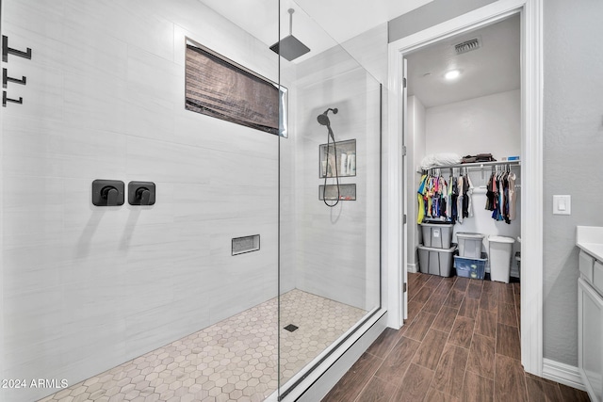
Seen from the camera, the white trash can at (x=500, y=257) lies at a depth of 4.15 meters.
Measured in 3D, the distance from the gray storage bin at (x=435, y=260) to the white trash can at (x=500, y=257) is 0.83 meters.
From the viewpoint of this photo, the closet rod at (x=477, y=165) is 4.61 meters away.
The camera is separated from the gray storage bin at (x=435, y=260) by 4.50 meters.
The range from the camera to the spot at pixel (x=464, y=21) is 2.63 meters.
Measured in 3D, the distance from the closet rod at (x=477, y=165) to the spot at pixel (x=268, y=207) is 3.35 meters.
